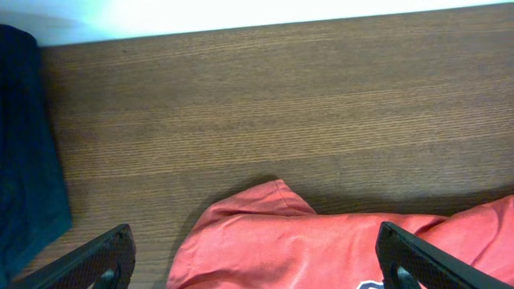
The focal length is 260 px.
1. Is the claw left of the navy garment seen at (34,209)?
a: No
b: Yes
a
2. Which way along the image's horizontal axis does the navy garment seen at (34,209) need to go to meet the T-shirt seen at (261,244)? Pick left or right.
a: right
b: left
a
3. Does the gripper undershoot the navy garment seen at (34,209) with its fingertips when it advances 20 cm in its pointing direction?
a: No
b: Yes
a
